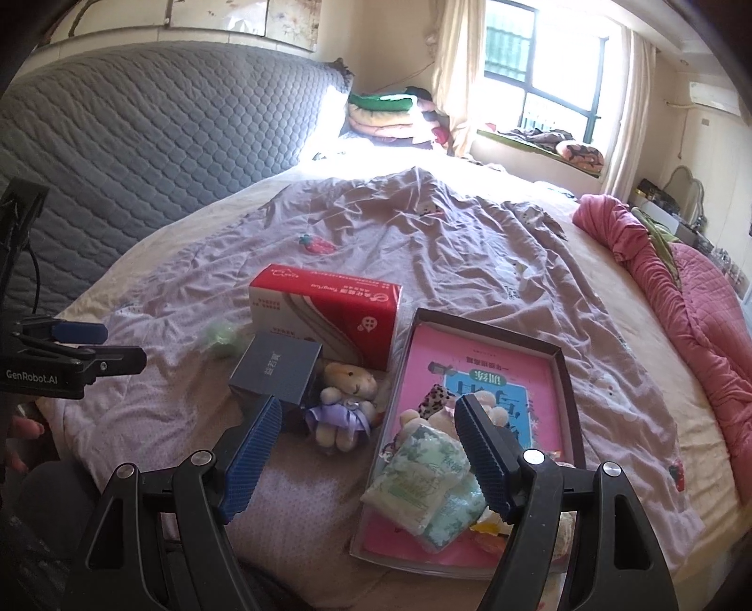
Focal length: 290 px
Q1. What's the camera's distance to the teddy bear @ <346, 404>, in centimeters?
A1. 28.2 centimeters

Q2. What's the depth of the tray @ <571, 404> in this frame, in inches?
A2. 11.3 inches

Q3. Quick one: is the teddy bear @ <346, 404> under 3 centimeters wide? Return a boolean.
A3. false

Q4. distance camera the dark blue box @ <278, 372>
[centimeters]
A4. 25.9 centimeters

